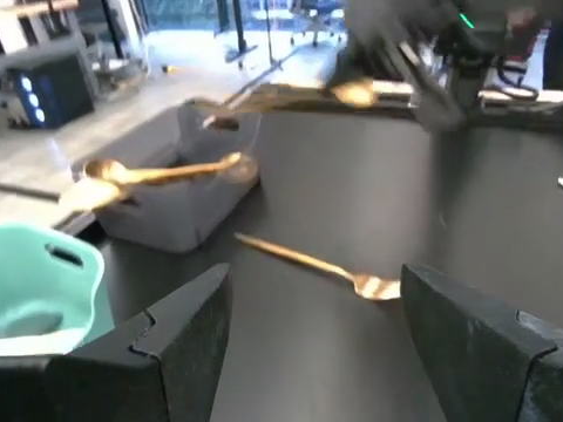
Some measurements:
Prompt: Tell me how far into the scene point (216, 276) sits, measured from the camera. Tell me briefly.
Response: Relative to the camera, point (216, 276) sits at a depth of 95 mm.

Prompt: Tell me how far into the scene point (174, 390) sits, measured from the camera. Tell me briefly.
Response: Relative to the camera, point (174, 390) sits at a depth of 64 mm.

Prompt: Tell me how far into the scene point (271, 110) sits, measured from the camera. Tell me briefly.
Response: Relative to the camera, point (271, 110) sits at a depth of 709 mm.

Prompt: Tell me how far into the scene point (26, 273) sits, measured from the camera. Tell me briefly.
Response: Relative to the camera, point (26, 273) sits at a depth of 313 mm.

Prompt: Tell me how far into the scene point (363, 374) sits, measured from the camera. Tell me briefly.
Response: Relative to the camera, point (363, 374) sits at a depth of 263 mm.

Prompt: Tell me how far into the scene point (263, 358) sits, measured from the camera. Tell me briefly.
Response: Relative to the camera, point (263, 358) sits at a depth of 280 mm.

